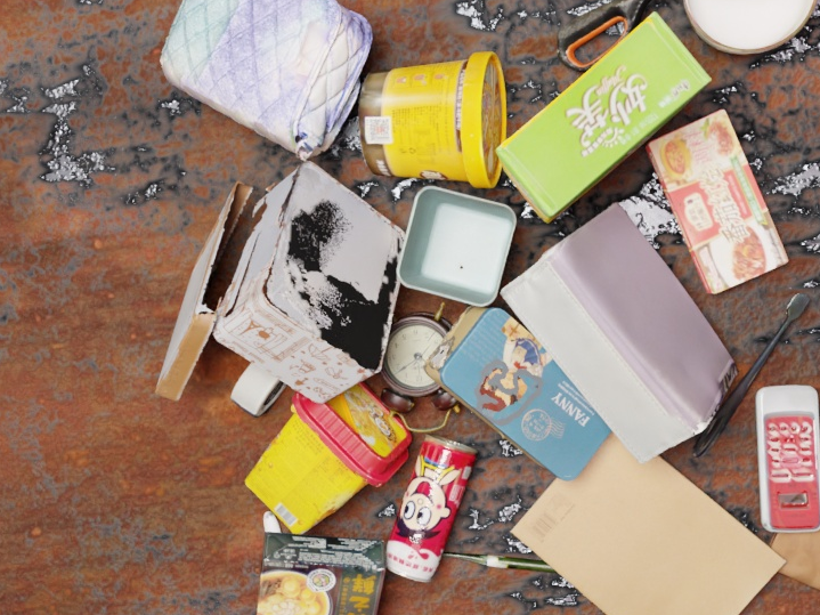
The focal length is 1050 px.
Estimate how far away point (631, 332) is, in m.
0.879
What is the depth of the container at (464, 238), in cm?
95.0
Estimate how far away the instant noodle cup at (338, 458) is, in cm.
99.0
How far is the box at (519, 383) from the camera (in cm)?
95.4
